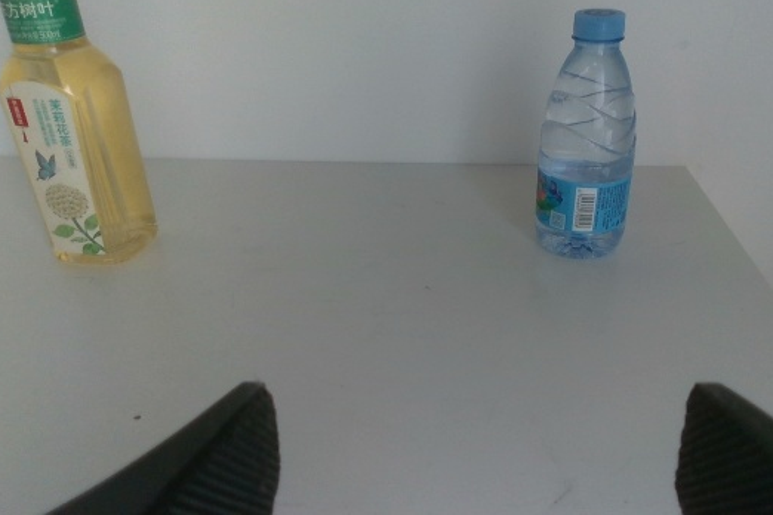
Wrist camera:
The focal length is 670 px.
To tow the bottle at 64,99 closer to the centre of the photo, which side of it should the rope be tied to, left or right?
Right
To drag the blue cap at 597,25 away from the centre of the photo, which way should it be pulled, right or left?
Right
To pass between the blue cap at 597,25 and the bottle at 64,99 without going around either, which side of the blue cap at 597,25 should the fingers skim past, right or left?
Left
